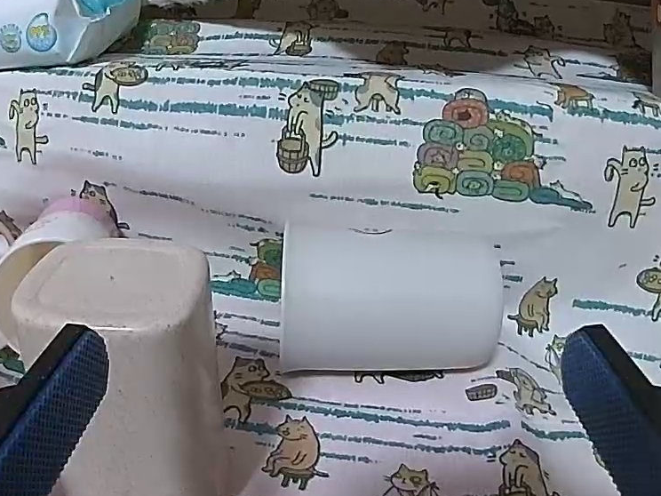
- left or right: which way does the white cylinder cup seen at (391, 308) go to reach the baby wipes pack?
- Left
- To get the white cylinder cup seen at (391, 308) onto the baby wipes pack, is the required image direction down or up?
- Up
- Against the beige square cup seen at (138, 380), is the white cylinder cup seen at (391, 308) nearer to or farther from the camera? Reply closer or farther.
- Farther
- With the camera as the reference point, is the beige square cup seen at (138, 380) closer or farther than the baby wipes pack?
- Closer
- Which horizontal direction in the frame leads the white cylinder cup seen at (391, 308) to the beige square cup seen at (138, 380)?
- Left
